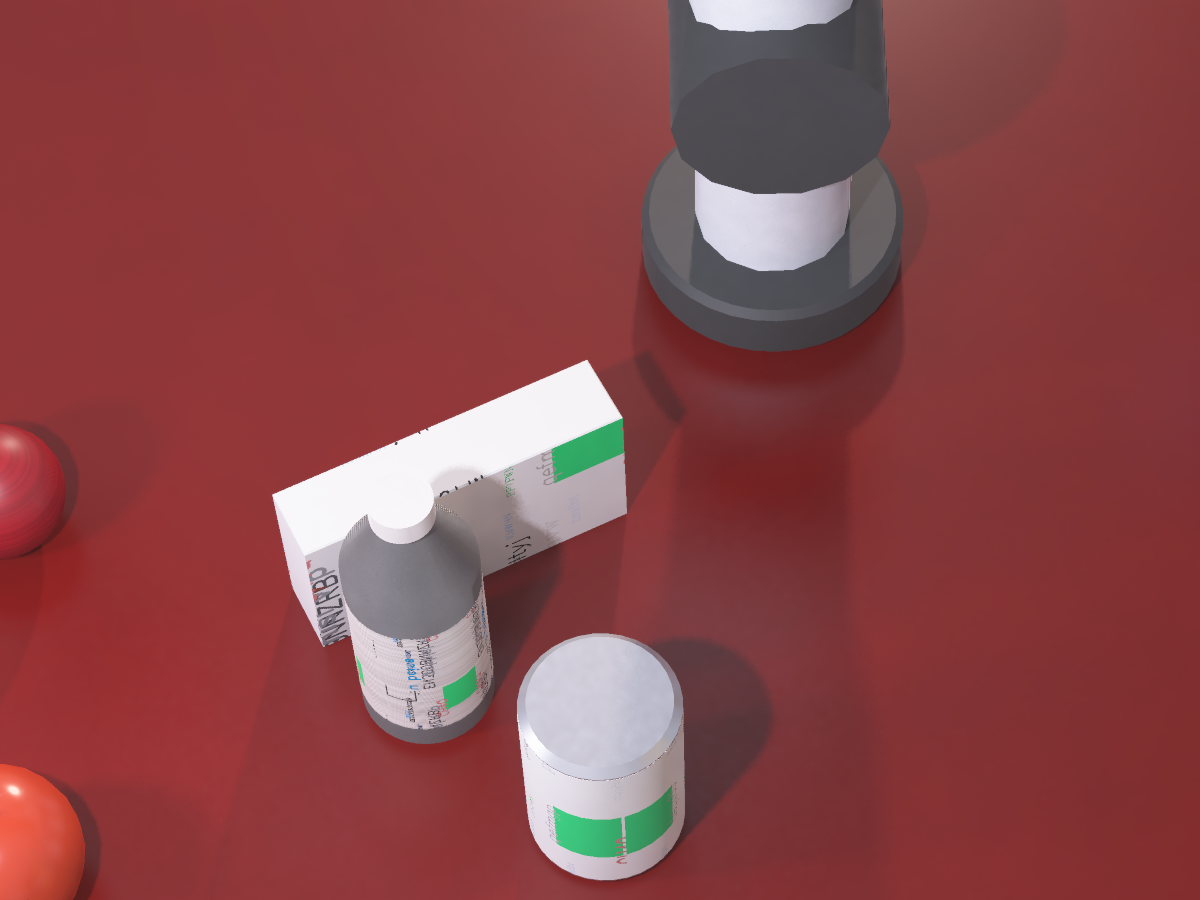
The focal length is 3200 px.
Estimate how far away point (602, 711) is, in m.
1.416
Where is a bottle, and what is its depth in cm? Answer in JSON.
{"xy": [417, 613], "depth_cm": 143.4}
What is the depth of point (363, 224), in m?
1.706
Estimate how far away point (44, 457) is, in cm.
156.7
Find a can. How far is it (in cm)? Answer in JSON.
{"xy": [603, 755], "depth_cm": 140.4}
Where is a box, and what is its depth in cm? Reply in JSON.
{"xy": [480, 471], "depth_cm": 151.3}
